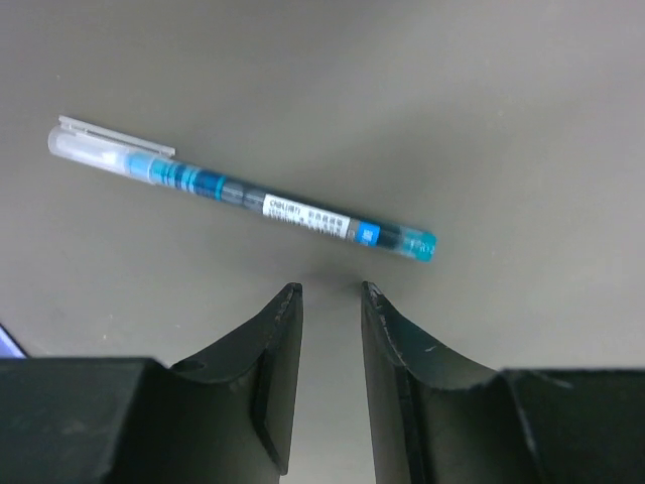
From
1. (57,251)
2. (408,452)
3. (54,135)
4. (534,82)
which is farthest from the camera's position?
(57,251)

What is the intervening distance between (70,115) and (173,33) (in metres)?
0.054

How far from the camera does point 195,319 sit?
175 mm

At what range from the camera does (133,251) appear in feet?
0.544

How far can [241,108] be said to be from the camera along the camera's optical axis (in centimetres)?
13.0

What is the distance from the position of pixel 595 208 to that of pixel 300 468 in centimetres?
18.4

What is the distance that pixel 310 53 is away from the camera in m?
0.119

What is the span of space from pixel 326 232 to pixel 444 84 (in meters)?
0.059

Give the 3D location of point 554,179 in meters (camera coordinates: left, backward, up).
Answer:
(-0.070, -0.120, 0.019)

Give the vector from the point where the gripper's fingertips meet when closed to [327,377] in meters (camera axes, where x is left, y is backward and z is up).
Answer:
(0.001, -0.026, -0.041)

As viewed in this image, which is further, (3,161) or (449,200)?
(3,161)

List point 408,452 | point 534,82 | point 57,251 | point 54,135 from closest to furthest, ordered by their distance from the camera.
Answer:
point 408,452 < point 534,82 < point 54,135 < point 57,251

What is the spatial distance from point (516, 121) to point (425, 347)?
0.242ft

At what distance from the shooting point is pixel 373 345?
0.321 ft

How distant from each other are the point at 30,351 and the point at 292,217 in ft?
0.592

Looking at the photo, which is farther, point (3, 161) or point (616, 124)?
point (3, 161)

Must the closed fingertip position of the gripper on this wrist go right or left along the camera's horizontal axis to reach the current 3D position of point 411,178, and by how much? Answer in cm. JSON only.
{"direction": "right", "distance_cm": 2.7}

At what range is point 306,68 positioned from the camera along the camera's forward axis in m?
0.121

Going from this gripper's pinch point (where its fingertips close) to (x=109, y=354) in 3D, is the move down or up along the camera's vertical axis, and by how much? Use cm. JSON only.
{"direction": "down", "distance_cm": 3.8}

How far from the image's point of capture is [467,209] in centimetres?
13.0

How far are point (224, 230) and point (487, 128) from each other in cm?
9.9

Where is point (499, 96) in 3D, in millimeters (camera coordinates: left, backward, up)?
(-50, -113, 42)

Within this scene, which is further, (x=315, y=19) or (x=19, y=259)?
(x=19, y=259)

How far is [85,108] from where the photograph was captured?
141 millimetres

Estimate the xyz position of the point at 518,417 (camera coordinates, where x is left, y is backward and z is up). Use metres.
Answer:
(-0.015, -0.031, -0.014)

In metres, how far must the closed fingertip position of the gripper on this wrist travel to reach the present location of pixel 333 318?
0.016

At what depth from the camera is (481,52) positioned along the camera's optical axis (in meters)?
0.110
